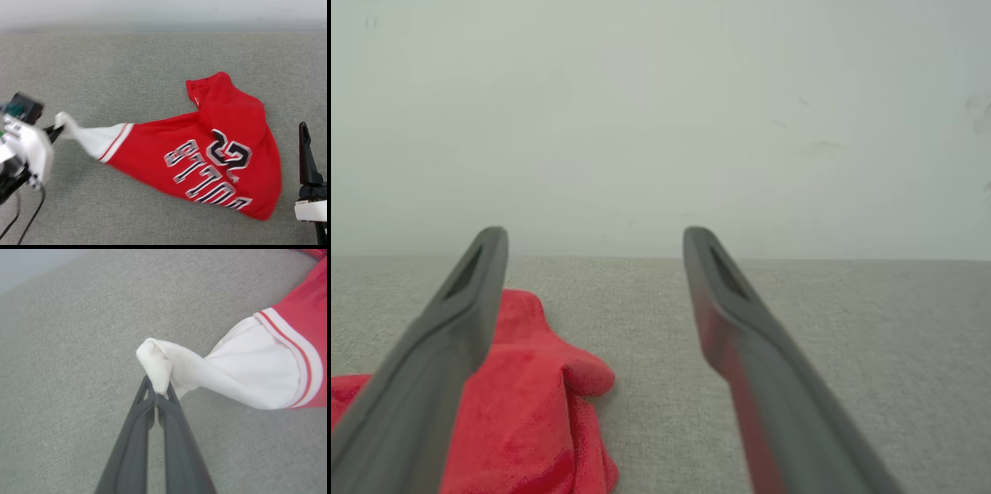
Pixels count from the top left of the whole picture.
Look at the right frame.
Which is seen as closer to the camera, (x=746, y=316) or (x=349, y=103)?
(x=746, y=316)

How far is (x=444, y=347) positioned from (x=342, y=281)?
1.424 feet

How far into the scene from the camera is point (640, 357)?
0.31 m

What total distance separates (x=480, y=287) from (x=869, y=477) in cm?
6.9

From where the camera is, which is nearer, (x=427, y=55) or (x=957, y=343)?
(x=957, y=343)

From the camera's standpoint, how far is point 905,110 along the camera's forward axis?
1.744 feet

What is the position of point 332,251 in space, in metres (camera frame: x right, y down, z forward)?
(-0.526, 0.010, 0.644)

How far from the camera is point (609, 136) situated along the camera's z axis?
552 mm

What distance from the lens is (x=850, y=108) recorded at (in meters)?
0.53

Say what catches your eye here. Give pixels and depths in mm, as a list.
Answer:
- pale wall [594, 73]: 517 mm

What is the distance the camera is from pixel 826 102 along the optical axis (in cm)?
52.9

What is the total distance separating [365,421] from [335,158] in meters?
0.69

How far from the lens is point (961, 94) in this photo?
0.52 m

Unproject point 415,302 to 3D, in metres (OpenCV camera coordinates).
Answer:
(-0.213, 0.049, 0.364)

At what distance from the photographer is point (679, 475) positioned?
23.5 cm

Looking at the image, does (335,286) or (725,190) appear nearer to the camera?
(335,286)

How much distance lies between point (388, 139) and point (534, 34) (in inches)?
10.21

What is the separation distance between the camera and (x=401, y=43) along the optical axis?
0.50m
